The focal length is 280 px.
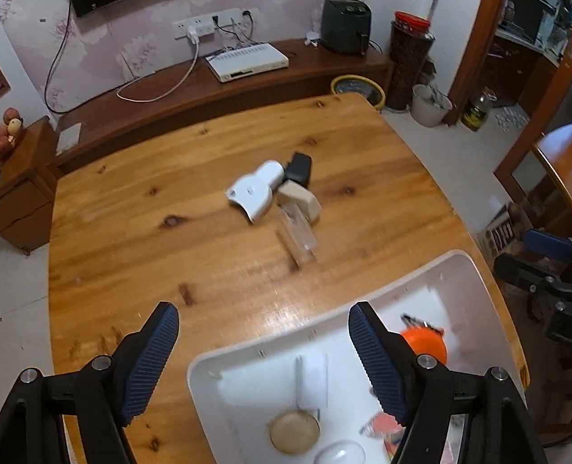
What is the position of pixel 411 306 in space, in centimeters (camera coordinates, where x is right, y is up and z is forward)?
(15.7, -9.0, 30.8)

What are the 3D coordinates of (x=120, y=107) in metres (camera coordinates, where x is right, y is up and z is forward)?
(-0.695, 0.542, 0.942)

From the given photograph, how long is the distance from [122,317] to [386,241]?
0.353 m

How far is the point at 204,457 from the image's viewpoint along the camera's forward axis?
21.6 centimetres

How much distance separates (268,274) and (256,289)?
2.4 centimetres

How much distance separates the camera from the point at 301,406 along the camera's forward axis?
0.218 meters

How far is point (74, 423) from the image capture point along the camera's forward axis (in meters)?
0.208

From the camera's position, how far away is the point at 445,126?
1.456 metres

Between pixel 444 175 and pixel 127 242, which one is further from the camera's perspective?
pixel 444 175

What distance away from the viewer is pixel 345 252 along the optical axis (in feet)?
1.123

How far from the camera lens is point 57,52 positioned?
27.40 inches

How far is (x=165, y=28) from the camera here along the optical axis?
90.6 cm

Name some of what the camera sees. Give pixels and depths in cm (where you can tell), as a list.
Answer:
- tan disc (294,430): 22.7 cm
- black case (299,167): 37.6 cm
- beige block (300,200): 33.0 cm
- wooden table (170,248): 33.6 cm
- clear box (299,234)
- white bin (408,279): 24.0 cm

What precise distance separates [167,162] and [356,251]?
0.317 metres

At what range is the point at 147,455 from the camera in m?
0.207

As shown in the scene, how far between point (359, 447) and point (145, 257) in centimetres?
35.2

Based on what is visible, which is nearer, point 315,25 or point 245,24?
point 245,24

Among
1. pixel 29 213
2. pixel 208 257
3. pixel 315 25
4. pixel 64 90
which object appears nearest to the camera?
pixel 208 257
